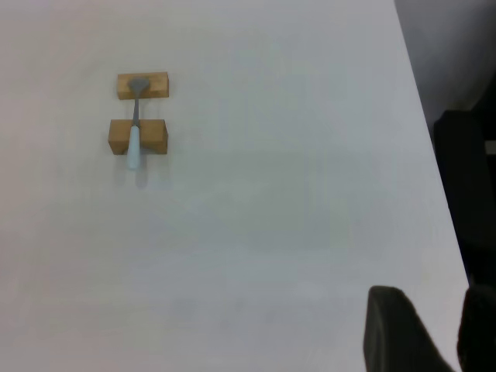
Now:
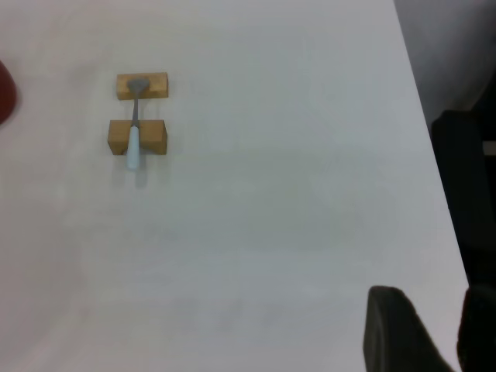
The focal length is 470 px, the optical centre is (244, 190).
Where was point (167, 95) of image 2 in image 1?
[167, 95]
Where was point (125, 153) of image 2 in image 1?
[125, 153]
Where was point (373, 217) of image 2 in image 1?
[373, 217]
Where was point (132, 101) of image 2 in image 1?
[132, 101]
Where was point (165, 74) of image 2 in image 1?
[166, 73]
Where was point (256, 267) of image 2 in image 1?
[257, 267]
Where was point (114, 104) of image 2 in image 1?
[114, 103]
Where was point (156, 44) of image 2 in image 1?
[157, 44]
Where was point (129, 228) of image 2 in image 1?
[130, 227]
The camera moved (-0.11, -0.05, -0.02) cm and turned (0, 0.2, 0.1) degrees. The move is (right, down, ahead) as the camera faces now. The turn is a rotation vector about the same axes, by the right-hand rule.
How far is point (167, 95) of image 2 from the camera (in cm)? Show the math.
Match in image 1: (167, 95)
Lens distortion: small
Without the rotation = (167, 95) rotated by (0, -0.2, -0.1) degrees = (165, 95)
Disparity in x = 165 − 167 = -2 px, too small to triangulate
Depth ≈ 58.3 cm
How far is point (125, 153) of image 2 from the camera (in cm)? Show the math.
Match in image 1: (125, 153)
Lens distortion: small
Without the rotation = (125, 153) rotated by (0, -0.2, -0.1) degrees = (123, 153)
Disparity in x = 123 − 125 = -2 px, too small to triangulate
Depth ≈ 54.1 cm
